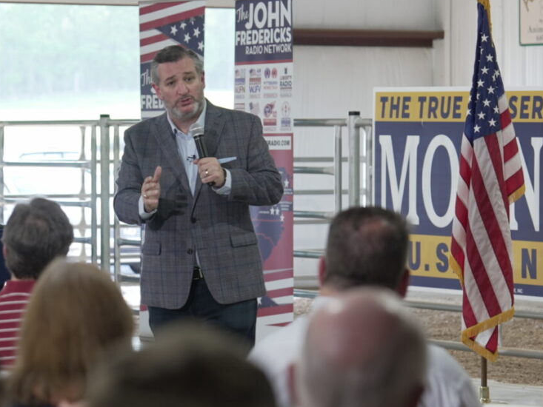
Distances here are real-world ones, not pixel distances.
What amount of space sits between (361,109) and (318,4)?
133 centimetres

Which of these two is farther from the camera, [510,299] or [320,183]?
[320,183]

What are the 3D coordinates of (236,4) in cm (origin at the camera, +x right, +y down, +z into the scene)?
(-23, -130, 1250)

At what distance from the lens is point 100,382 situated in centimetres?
167

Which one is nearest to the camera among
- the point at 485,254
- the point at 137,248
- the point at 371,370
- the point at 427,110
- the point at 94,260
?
the point at 371,370

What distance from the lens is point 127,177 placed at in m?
7.29

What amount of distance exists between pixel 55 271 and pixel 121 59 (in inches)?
930

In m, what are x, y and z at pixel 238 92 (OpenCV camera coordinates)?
(-0.21, -0.72, 12.50)

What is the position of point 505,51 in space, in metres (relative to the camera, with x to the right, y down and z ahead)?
(2.56, -1.66, 20.96)

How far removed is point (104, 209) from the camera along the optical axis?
46.5 feet

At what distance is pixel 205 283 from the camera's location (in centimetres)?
696

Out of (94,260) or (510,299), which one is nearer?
(510,299)

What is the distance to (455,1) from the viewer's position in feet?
73.9

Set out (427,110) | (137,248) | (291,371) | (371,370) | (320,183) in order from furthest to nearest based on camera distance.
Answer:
(320,183) > (137,248) > (427,110) > (291,371) > (371,370)

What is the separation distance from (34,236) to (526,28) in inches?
609

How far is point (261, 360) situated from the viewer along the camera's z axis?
3853 millimetres

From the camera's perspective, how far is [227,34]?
2396 cm

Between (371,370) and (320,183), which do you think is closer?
(371,370)

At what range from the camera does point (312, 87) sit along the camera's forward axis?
2240cm

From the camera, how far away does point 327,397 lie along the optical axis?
201 centimetres

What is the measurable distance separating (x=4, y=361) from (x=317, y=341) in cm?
318

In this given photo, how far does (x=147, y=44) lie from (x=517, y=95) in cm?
318

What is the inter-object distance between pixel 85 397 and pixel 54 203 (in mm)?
2239
